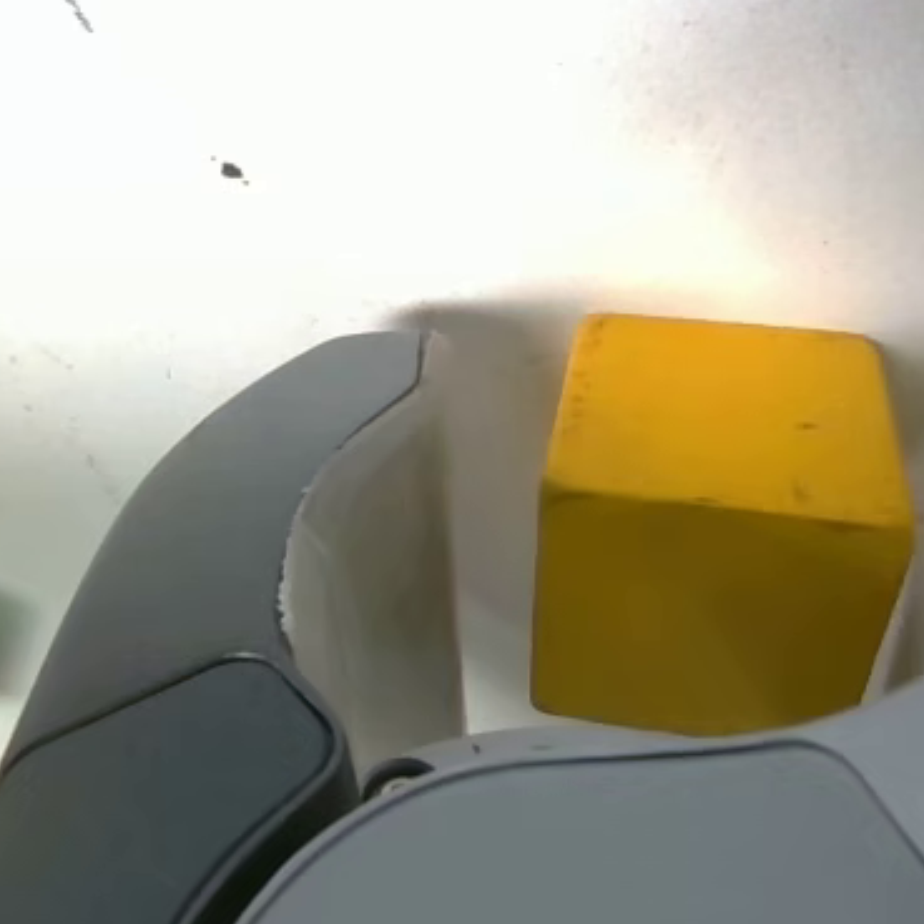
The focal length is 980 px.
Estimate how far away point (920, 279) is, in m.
0.12
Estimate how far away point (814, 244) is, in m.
0.12
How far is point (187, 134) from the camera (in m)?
0.14
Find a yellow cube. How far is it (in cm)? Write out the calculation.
Location: (724, 546)
Endpoints: (542, 516), (912, 544)
Size in pixels = √((912 − 542)² + (544 − 516)²) = 371 px
Actual size ≈ 3.7 cm
Distance from the camera = focal length × actual size / size in pixels = 980 × 3.7 / 371 = 9.8 cm
